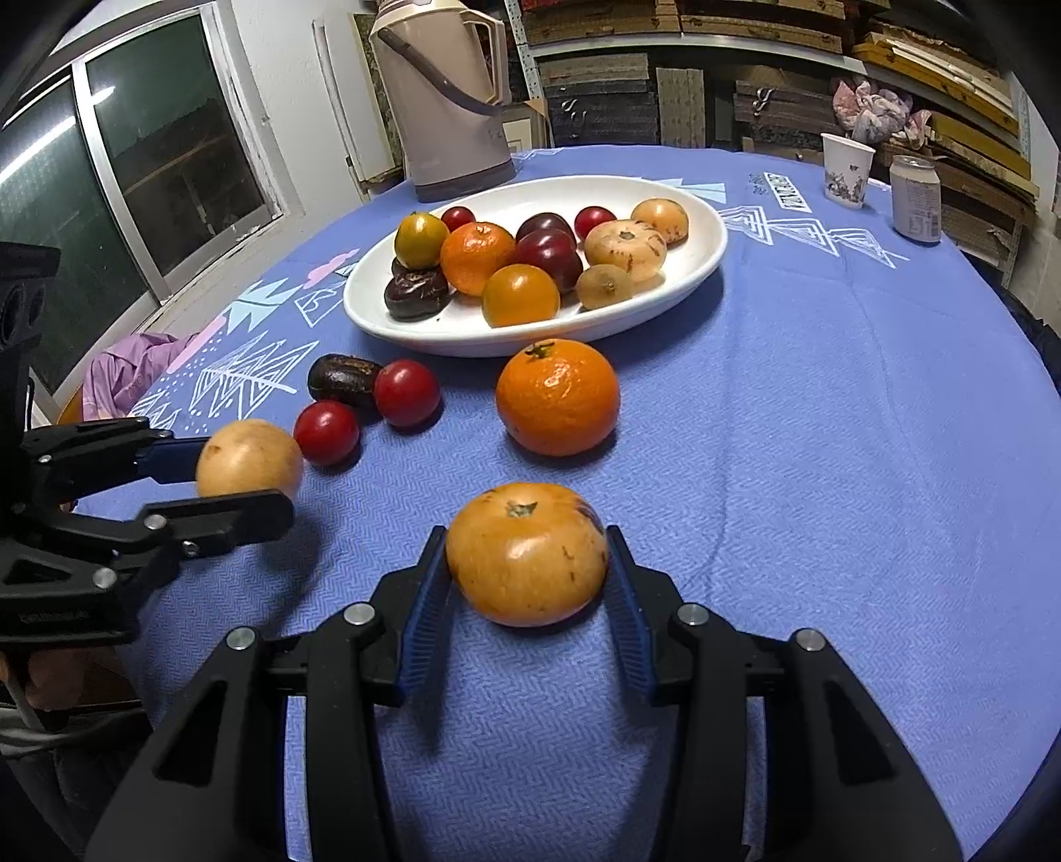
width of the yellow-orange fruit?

About 43 mm.

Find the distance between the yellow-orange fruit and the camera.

About 94 mm.

